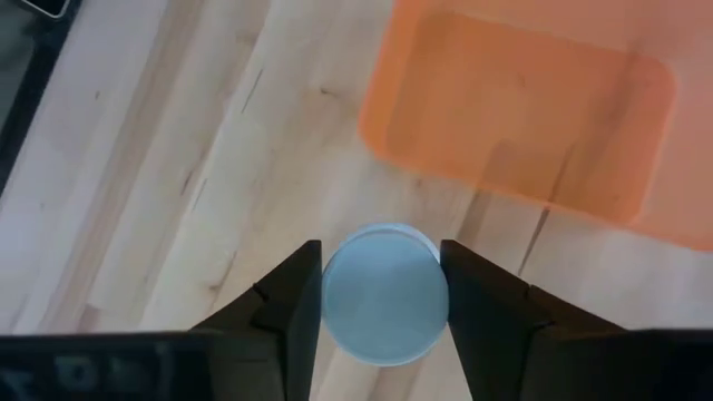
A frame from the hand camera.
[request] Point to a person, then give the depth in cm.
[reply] no person in this image
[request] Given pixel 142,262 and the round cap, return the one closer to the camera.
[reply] the round cap
